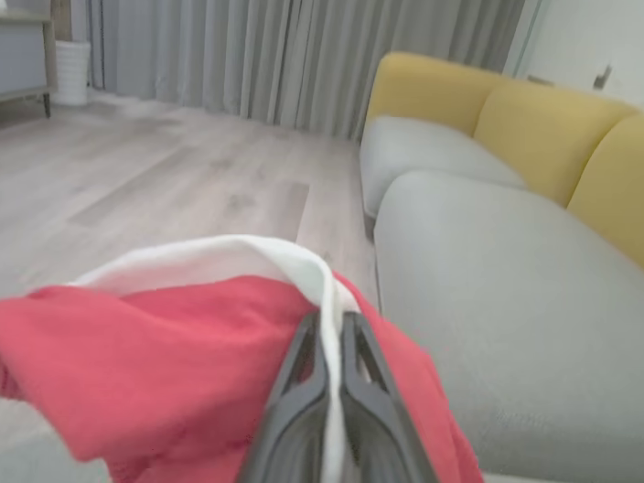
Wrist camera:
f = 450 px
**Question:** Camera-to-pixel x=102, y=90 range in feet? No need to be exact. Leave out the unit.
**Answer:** 11

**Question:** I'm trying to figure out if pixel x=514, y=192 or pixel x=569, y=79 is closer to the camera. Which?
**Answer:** pixel x=514, y=192

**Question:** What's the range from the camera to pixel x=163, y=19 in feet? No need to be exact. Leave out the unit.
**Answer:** 11

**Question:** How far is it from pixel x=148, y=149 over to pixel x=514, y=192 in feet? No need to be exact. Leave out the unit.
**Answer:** 6

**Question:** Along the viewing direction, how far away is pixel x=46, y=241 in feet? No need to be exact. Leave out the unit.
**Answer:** 4

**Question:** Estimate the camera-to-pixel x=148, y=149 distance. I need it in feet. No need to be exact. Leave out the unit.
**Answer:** 8

